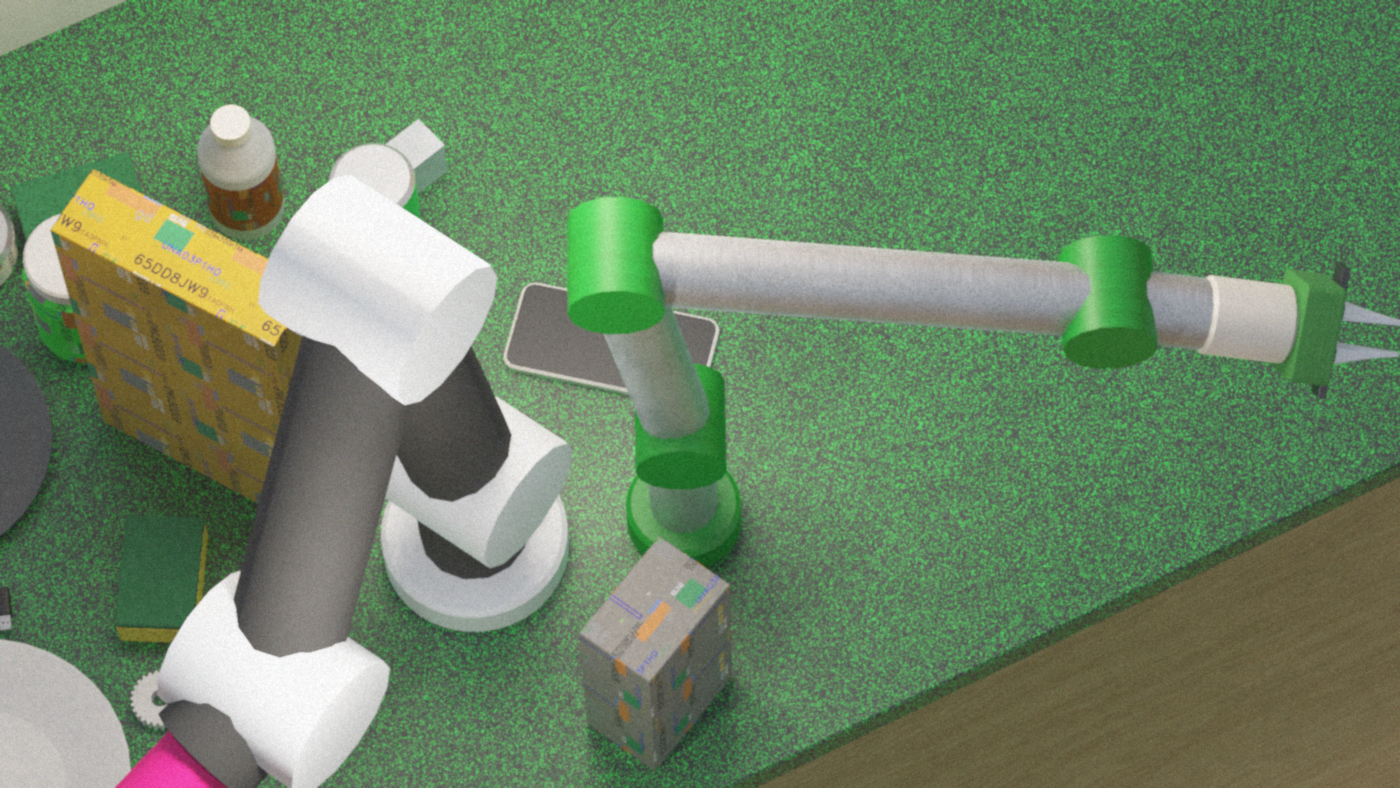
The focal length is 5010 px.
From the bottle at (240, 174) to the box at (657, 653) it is 2 ft.
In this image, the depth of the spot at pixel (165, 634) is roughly 12 ft.
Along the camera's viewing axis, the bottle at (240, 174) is 13 ft out.
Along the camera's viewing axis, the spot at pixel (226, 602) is 11 ft out.
